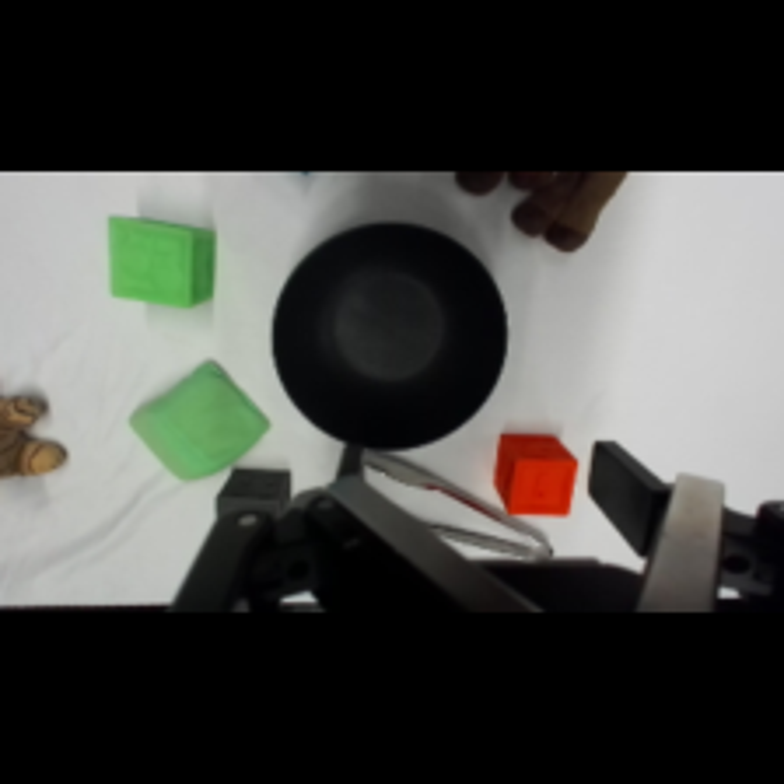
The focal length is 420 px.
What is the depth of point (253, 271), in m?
0.355
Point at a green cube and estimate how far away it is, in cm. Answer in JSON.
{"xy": [152, 264], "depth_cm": 30.2}
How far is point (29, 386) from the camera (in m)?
0.377
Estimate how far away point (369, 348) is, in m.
0.375
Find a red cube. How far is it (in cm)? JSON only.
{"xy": [533, 474], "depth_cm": 36.2}
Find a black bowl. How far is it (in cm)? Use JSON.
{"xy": [390, 337], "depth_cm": 37.3}
